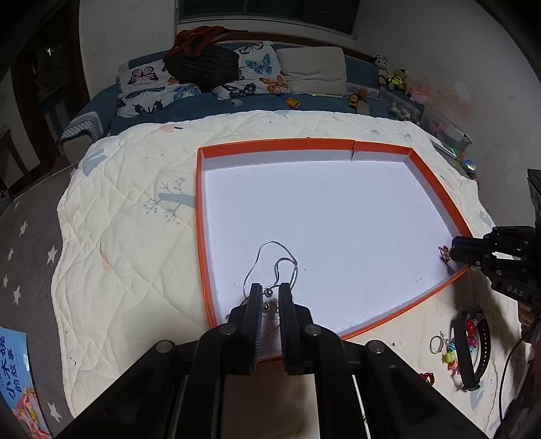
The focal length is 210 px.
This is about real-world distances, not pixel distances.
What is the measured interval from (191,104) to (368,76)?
5.291ft

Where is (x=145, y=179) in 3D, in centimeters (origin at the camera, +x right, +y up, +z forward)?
(-13.6, 6.0, 18.9)

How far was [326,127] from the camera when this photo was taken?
291 millimetres

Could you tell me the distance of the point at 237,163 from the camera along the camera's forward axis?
0.209m

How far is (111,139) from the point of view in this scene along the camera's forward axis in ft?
0.684

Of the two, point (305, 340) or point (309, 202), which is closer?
point (305, 340)

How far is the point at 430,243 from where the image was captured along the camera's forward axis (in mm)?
190

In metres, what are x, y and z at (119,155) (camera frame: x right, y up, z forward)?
(-0.187, 0.098, 0.192)

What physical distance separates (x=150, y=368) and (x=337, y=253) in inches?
6.26

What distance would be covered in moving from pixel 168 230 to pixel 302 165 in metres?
0.156

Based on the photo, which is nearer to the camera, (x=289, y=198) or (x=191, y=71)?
(x=289, y=198)

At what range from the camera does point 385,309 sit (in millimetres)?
151

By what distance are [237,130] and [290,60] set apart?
1448 mm

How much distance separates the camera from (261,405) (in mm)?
107

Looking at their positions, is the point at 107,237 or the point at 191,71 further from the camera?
the point at 191,71

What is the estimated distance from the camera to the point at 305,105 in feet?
3.622

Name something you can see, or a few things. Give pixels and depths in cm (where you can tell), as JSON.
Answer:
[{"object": "tray", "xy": [202, 216], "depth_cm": 15.8}, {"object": "silver chain", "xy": [271, 257]}]

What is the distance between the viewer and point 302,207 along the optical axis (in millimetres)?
194
